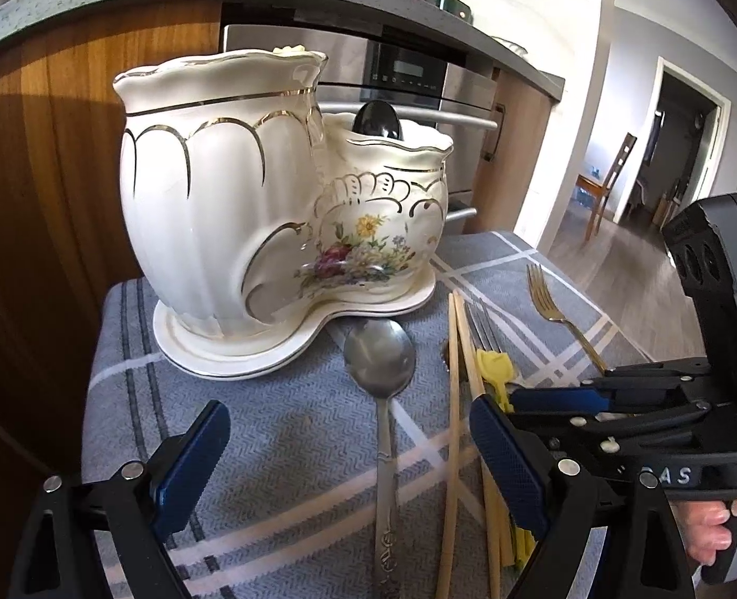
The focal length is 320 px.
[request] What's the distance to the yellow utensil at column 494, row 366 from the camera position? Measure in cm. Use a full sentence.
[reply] The range from the camera to the yellow utensil at column 494, row 366 is 19 centimetres.
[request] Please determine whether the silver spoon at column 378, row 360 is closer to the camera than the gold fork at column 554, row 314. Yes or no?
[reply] Yes
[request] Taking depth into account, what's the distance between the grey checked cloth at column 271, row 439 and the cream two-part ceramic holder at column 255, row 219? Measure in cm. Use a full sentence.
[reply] In the real scene, the grey checked cloth at column 271, row 439 and the cream two-part ceramic holder at column 255, row 219 are separated by 10 centimetres, point to point.
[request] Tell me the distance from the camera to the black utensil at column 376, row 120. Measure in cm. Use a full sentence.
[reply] Along the camera's viewing axis, the black utensil at column 376, row 120 is 16 centimetres out.
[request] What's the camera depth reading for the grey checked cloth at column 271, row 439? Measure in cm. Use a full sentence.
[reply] In camera coordinates, the grey checked cloth at column 271, row 439 has a depth of 14 centimetres.
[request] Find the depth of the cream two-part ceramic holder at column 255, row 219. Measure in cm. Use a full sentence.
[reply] The camera sees the cream two-part ceramic holder at column 255, row 219 at a depth of 10 centimetres.
